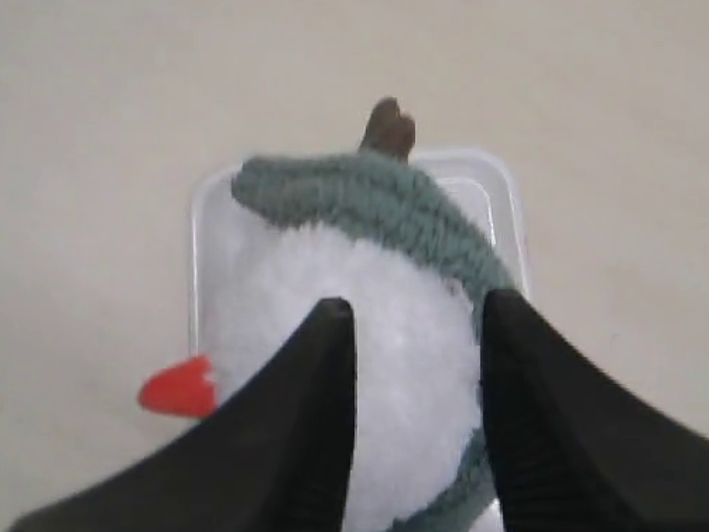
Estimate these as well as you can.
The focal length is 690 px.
Input: Determine whether the orange nose located at x=181, y=390 is narrower than 2.7 centimetres. Yes or no?
Output: yes
Input: How far is the orange nose located at x=181, y=390 from me, looking through this camera?
Output: 23.8 centimetres
